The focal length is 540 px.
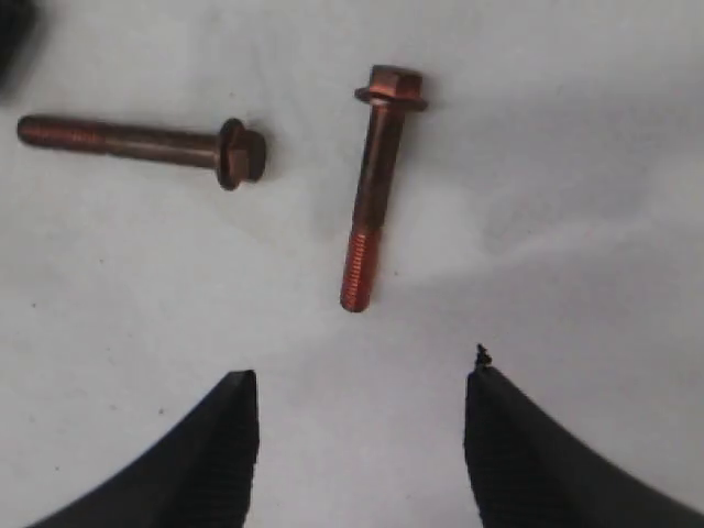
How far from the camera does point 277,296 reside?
7.30 inches

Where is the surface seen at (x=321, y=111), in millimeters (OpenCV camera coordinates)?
(-11, -41, 170)

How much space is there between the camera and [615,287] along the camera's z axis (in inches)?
6.96

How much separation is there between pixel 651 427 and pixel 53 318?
0.698ft

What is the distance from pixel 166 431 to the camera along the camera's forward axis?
0.661 feet

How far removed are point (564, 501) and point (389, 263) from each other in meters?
0.12

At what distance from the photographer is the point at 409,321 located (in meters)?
0.18

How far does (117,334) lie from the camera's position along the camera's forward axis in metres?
0.19

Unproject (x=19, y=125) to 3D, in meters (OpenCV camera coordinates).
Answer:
(-0.102, -0.035, 0.164)

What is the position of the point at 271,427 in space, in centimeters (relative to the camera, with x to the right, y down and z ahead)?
(-3.2, 6.8, 19.8)

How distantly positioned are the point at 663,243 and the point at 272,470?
0.516ft

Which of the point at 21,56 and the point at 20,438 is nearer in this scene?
the point at 21,56

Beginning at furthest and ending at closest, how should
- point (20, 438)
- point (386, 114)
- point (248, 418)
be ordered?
1. point (20, 438)
2. point (386, 114)
3. point (248, 418)

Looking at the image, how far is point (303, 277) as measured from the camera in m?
0.18

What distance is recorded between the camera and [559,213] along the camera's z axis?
0.566 ft

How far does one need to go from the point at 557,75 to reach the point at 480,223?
0.164ft

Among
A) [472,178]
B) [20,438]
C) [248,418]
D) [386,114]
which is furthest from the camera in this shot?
[20,438]

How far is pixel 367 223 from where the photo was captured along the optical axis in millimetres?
160

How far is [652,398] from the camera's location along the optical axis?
7.28 inches

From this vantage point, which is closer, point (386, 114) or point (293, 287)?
point (386, 114)

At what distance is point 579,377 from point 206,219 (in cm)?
13.7

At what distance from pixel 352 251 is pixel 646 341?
0.338 feet
